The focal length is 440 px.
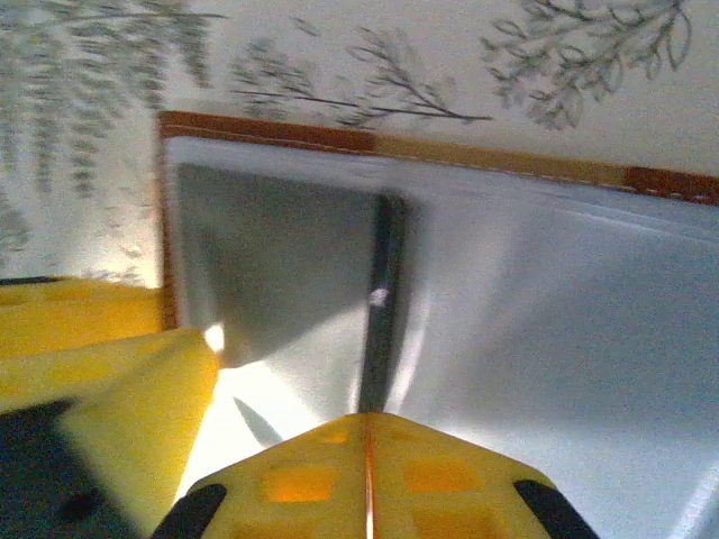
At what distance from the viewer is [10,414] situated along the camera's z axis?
70 millimetres

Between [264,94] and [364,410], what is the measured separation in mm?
76

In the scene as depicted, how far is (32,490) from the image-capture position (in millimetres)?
69

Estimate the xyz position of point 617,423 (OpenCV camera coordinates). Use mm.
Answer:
(46, 28, 79)

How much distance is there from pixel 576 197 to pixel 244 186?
0.069m

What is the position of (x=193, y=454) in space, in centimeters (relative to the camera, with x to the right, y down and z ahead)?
(-3.8, 4.1, 9.7)

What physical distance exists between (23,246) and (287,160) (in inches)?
5.25

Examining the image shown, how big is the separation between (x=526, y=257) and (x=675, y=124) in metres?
0.030

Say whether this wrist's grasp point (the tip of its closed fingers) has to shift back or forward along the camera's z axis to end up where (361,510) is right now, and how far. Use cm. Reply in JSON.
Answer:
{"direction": "back", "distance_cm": 3.4}

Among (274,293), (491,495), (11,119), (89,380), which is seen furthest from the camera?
(11,119)

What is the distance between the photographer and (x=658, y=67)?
0.065m

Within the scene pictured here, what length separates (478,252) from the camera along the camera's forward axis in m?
0.082

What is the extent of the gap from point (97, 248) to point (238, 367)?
67mm

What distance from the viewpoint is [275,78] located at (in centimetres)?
9.5

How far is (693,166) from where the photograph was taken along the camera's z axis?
0.219 feet

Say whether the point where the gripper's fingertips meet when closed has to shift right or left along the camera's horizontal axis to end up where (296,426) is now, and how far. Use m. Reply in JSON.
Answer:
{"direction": "left", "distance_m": 0.019}

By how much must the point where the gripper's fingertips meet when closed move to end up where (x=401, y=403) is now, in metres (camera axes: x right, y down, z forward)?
(0.008, -0.005, 0.006)

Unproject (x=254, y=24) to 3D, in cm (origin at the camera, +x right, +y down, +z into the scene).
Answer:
(-2.3, -5.3, 9.4)

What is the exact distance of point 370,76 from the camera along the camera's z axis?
0.086 metres

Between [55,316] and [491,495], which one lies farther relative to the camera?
[55,316]

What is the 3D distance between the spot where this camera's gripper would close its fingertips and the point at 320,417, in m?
0.022

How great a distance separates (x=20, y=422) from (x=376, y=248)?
0.221 feet

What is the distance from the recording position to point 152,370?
0.089 m

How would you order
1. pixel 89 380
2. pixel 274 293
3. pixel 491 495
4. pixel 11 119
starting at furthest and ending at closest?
pixel 11 119
pixel 274 293
pixel 89 380
pixel 491 495

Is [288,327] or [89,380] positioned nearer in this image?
[89,380]

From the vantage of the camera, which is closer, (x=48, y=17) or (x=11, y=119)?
(x=48, y=17)

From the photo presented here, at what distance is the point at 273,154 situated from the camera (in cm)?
9.5
